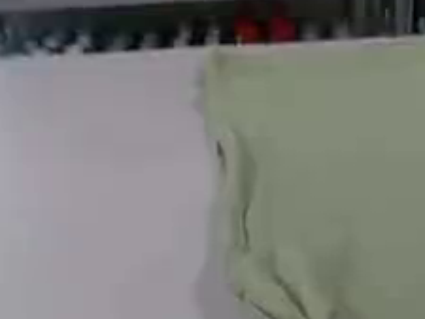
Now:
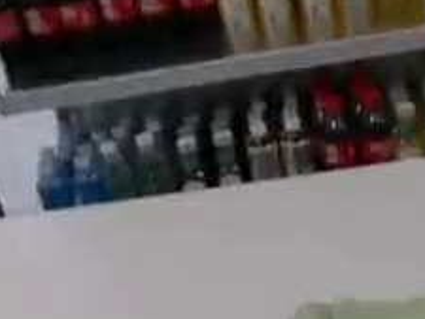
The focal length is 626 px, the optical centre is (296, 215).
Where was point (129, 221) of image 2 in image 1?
[50, 68]
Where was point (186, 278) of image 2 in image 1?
[88, 99]
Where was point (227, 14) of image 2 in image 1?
out of view
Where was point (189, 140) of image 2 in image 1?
hidden
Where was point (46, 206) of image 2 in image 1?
out of view
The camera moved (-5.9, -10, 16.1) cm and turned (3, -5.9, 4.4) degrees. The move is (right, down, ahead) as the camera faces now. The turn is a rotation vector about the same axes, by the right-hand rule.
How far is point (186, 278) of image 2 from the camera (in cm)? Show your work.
In image 1: (88, 99)
Lens distortion: small
Without the rotation = (88, 99) rotated by (-3, 5.9, -4.4) degrees = (152, 149)
Shift in y = 149 - 278 = -129 px
Pixels from centre = 149 - 215 = -66 px
Depth = (focal length * move down - pixels from centre * move ahead) / shift = (626 * (-10) - (-66) * 16.1) / (-129) = (-6260 - (-1062.6)) / (-129) = -5197.4 / (-129) = 40.3 cm
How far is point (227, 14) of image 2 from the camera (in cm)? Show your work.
In image 1: out of view, so can't triangulate
Depth by eye ≈ 113.5 cm
